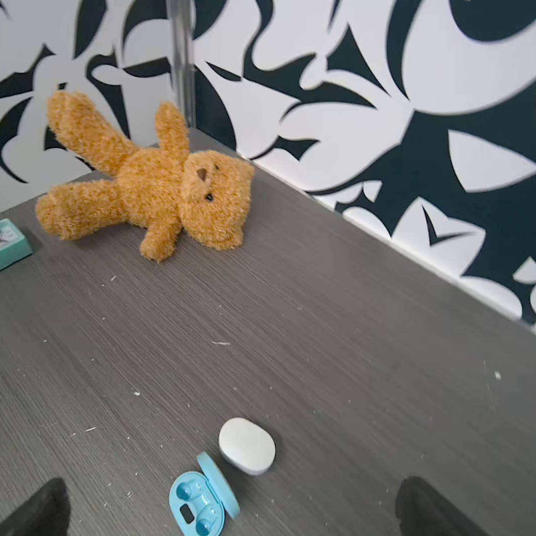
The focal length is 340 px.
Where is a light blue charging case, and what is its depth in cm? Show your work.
Location: (200, 496)
Edge pixels: (178, 477), (223, 522)
Span in pixels = √((223 - 178)² + (522 - 477)²) = 64 px
Actual span ≈ 5.7 cm
Depth = focal length × actual span / span in pixels = 340 × 5.7 / 64 = 30.3 cm
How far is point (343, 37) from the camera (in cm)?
50.1
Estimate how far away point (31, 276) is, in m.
0.487
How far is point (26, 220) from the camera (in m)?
0.554
